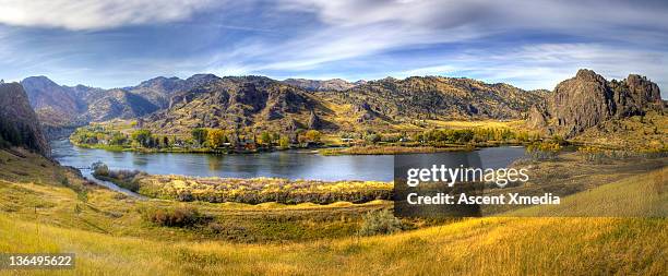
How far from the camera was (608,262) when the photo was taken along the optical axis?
9.96 metres

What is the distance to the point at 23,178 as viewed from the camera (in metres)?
60.9

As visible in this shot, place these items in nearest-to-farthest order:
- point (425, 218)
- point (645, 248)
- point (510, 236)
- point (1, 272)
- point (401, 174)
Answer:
1. point (1, 272)
2. point (645, 248)
3. point (510, 236)
4. point (401, 174)
5. point (425, 218)

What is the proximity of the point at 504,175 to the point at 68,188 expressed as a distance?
62.7m

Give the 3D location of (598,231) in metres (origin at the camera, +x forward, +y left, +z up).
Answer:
(11.63, -6.54, -2.32)

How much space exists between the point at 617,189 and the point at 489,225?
447 cm

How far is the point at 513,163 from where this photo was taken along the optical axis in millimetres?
20359

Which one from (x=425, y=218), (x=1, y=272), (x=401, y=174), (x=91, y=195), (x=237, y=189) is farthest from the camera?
(x=237, y=189)

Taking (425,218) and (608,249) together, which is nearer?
(608,249)

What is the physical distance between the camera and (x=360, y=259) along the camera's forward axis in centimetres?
1295

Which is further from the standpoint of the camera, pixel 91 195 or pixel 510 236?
pixel 91 195

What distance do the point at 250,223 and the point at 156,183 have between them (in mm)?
45540

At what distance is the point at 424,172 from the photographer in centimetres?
1422

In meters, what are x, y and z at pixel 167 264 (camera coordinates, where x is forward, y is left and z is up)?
(11.62, 4.10, -3.12)

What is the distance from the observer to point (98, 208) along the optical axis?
4366cm

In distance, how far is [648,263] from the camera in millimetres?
9766

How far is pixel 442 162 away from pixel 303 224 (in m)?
24.8

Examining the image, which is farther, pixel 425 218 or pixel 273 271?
pixel 425 218

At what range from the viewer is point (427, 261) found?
11406 millimetres

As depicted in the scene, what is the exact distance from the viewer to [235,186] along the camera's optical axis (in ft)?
258

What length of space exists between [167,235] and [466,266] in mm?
27674

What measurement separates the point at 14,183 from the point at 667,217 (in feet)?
190

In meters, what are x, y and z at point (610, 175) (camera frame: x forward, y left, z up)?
(18.81, -11.05, -1.48)
